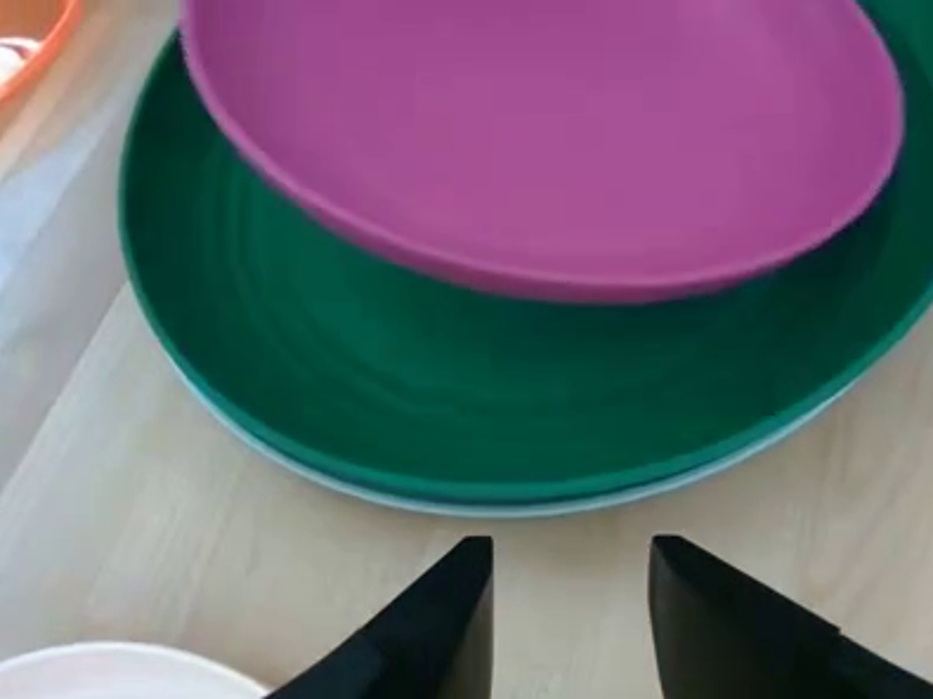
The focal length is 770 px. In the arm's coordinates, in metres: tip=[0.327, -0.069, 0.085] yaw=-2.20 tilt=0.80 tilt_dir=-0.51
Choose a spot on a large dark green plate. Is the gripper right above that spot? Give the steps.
Large dark green plate: at (457, 397)
Going straight down, the gripper lands at: (585, 671)
Error right in the image ≈ -0.033 m
Error up in the image ≈ 0.076 m
Image right, in the arm's axes = (cos(yaw), sin(yaw)) = (cos(-2.20), sin(-2.20)) = (-0.589, -0.808)
Image up, in the arm's axes = (-sin(yaw), cos(yaw)) = (0.808, -0.589)
Move = error right × image right + error up × image up = -0.033 × (-0.589, -0.808) + 0.076 × (0.808, -0.589) = (0.081, -0.018) m
Target = tip + move = (0.327, -0.069) + (0.081, -0.018) = (0.408, -0.087) m
Distance to move = √(0.081² + (-0.018)²) = 0.083 m
Lined up (within 0.02 m)? 0.083 ≥ 0.02, so no
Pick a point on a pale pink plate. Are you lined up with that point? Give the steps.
Pale pink plate: at (563, 149)
Going straight down, the gripper lands at: (585, 671)
Error right in the image ≈ 0.001 m
Error up in the image ≈ 0.149 m
Image right, in the arm's axes = (cos(yaw), sin(yaw)) = (cos(-2.20), sin(-2.20)) = (-0.589, -0.808)
Image up, in the arm's axes = (-sin(yaw), cos(yaw)) = (0.808, -0.589)
Move = error right × image right + error up × image up = 0.001 × (-0.589, -0.808) + 0.149 × (0.808, -0.589) = (0.120, -0.089) m
Target = tip + move = (0.327, -0.069) + (0.120, -0.089) = (0.447, -0.158) m
Distance to move = √(0.120² + (-0.089)²) = 0.149 m
Lined up (within 0.02 m)? 0.149 ≥ 0.02, so no
